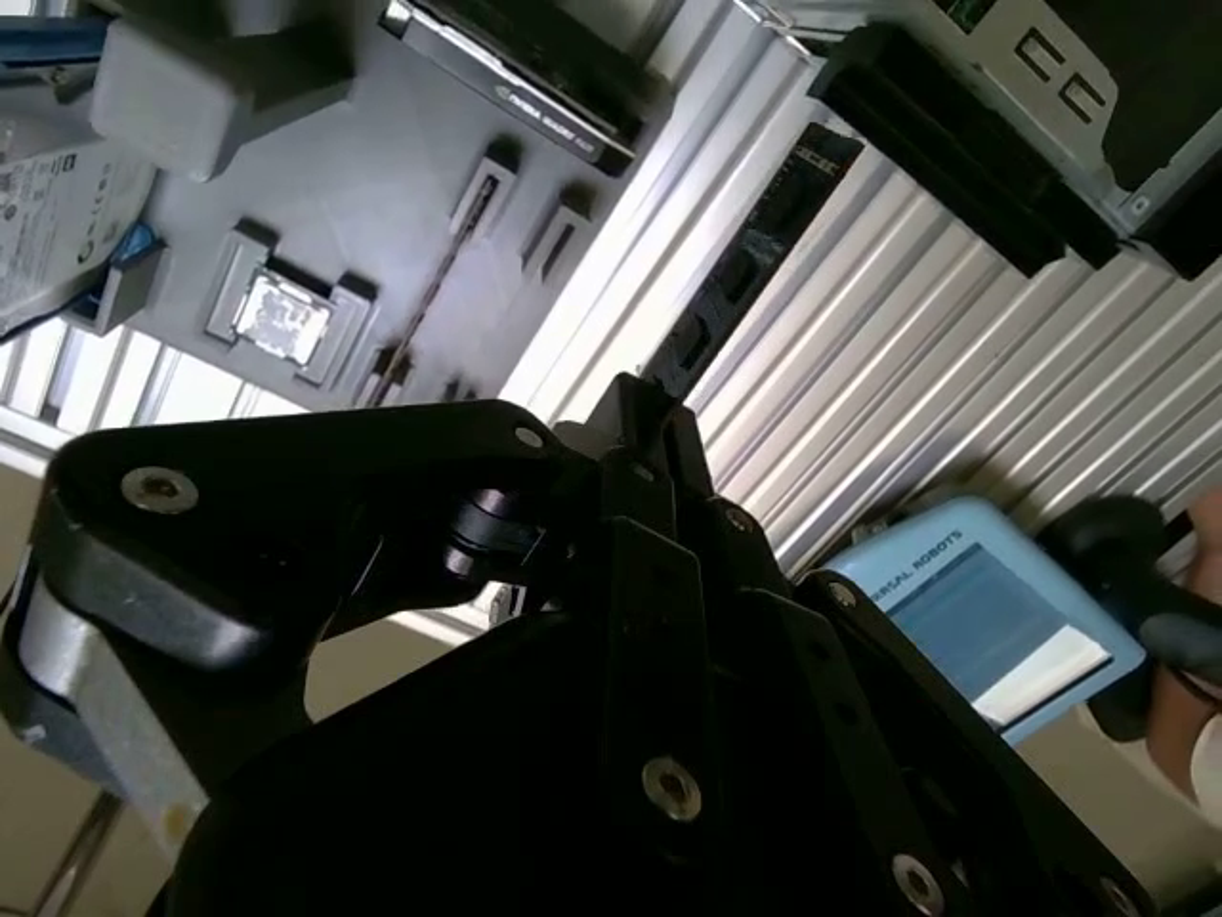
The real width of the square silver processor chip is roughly 1.4in.
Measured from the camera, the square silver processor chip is 13.2in away.
